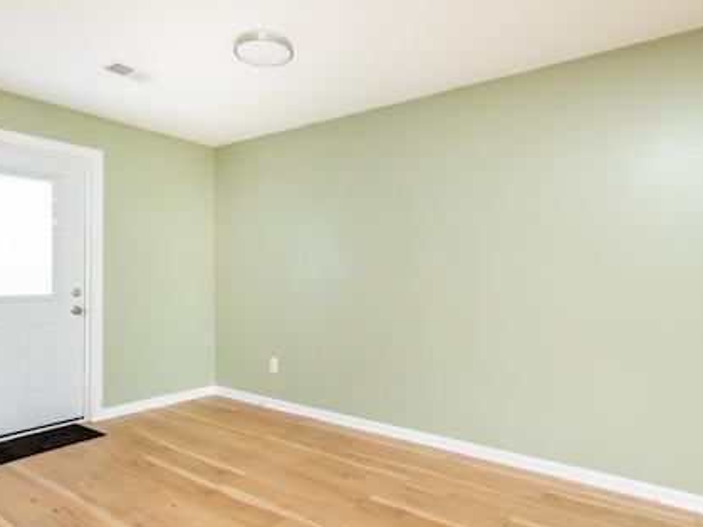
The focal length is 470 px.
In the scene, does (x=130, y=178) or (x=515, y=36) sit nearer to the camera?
(x=515, y=36)

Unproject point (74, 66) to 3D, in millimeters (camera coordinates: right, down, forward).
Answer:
(-1723, -1220, 2900)

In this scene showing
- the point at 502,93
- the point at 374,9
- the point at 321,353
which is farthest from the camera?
the point at 321,353

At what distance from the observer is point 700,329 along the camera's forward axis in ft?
8.12

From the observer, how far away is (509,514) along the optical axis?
238cm

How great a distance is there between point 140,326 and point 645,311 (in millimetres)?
3791

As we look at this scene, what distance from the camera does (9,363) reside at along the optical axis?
3278mm

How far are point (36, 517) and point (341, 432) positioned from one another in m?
2.02

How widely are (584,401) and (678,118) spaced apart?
164cm

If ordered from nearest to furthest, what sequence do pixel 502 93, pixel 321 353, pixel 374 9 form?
pixel 374 9 → pixel 502 93 → pixel 321 353

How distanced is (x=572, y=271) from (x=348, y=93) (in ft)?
6.32

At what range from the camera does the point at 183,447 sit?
126 inches

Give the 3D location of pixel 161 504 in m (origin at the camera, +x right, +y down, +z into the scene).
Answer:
(-1.01, 1.28, 2.41)

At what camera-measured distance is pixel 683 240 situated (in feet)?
8.29

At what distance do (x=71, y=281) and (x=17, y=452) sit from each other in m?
1.28

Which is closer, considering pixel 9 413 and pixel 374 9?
pixel 374 9

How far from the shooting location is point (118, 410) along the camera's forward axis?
3849mm

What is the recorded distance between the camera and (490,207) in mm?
3131

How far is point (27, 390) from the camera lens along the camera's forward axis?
3382 millimetres

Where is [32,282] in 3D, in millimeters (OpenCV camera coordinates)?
(-2390, 149, 3427)

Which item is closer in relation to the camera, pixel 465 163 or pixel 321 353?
pixel 465 163

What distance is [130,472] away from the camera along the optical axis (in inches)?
109

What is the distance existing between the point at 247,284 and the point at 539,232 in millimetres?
2675
